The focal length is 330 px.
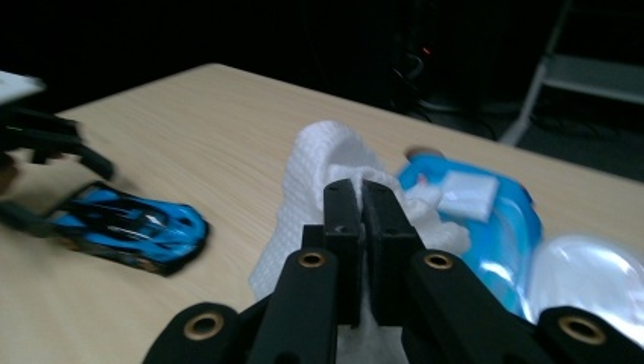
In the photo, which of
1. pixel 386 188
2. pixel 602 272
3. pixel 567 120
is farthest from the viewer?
pixel 567 120

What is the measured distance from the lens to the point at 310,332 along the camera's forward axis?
50 millimetres

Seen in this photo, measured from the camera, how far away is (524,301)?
0.612 feet

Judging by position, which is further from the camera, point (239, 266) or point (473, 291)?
point (239, 266)

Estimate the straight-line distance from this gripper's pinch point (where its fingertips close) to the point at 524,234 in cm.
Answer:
16.6

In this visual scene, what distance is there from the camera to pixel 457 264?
67mm

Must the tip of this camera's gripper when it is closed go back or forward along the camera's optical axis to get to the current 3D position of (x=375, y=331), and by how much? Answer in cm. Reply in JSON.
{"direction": "back", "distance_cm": 3.1}

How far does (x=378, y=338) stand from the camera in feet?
0.27

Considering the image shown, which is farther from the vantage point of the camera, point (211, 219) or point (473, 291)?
point (211, 219)

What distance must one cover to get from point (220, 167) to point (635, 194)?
46.1cm

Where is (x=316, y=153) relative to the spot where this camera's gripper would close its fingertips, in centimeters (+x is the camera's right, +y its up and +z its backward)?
(-1.0, 1.6, -0.1)

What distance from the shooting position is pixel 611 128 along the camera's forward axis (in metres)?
1.71

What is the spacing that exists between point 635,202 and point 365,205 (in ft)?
1.28

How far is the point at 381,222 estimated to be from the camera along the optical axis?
7.8cm

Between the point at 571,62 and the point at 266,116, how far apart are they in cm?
169.9

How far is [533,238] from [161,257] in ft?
0.93

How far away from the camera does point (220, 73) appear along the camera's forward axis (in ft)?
2.27

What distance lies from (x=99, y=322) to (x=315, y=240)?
25.8cm

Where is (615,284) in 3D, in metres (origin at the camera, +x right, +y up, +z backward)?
(0.166, -0.058, -0.185)

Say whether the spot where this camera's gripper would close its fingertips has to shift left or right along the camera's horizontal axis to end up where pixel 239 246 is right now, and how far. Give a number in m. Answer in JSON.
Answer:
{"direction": "left", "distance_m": 0.085}

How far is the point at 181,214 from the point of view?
0.31m

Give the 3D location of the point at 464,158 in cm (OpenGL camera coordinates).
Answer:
(17.6, 2.9, -40.8)

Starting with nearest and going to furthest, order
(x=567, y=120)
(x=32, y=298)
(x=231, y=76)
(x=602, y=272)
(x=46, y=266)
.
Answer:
(x=602, y=272)
(x=32, y=298)
(x=46, y=266)
(x=231, y=76)
(x=567, y=120)

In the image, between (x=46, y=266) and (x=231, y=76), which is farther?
(x=231, y=76)

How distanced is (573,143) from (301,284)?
2.01 m

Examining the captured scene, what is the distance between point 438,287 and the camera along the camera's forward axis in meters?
0.06

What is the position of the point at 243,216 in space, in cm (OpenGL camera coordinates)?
(-8.0, -3.6, -34.1)
